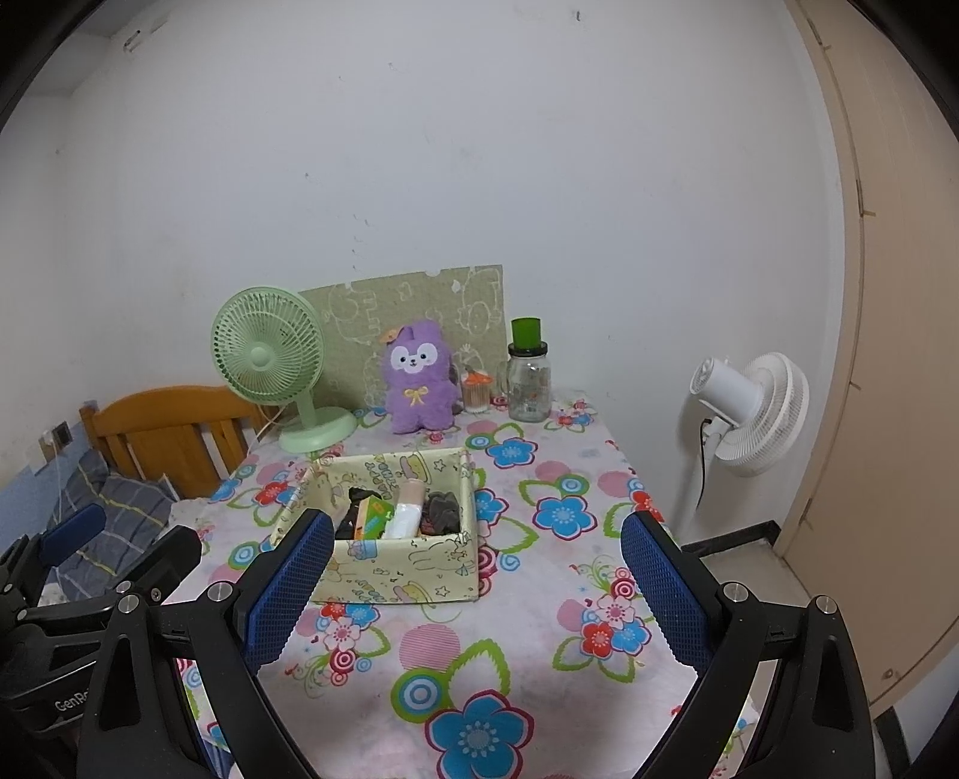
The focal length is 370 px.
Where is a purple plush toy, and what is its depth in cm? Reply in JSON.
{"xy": [416, 378], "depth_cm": 67.2}
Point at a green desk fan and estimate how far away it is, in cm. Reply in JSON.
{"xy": [270, 366], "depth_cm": 53.7}
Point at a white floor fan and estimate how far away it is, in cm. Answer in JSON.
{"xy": [749, 411], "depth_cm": 62.2}
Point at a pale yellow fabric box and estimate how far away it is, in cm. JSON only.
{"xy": [413, 576], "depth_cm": 31.6}
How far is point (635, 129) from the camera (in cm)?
56.3
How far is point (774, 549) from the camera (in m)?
1.020
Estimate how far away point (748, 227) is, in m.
0.641
